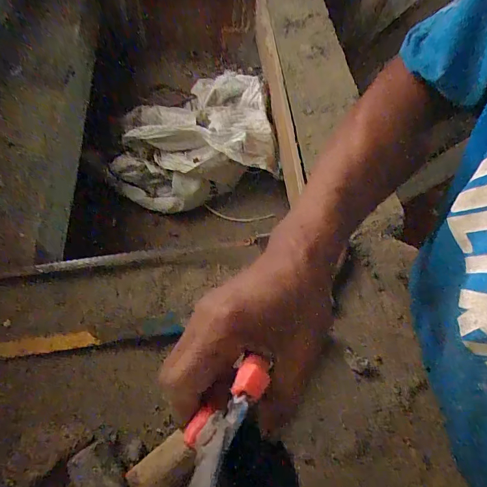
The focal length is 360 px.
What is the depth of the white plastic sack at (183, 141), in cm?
71.7
